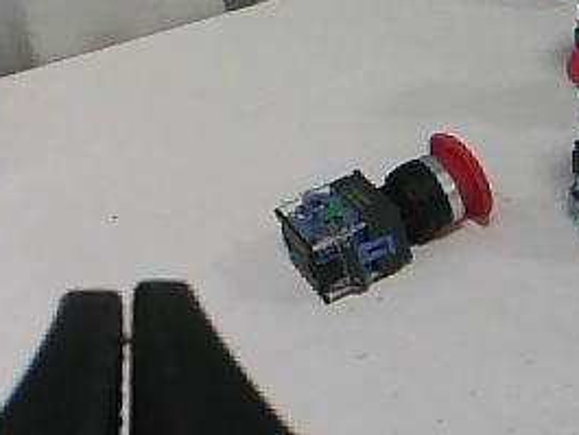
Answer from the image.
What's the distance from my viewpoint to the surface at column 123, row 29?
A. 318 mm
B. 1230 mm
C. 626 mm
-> C
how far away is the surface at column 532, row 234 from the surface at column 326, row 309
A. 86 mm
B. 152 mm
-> A
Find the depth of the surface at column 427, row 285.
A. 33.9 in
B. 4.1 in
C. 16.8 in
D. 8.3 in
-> C
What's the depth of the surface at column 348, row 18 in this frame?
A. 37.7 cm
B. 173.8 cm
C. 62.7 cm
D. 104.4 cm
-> C
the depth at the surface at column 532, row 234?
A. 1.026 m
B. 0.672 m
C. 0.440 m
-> C
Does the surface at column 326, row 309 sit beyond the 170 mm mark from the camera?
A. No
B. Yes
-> B
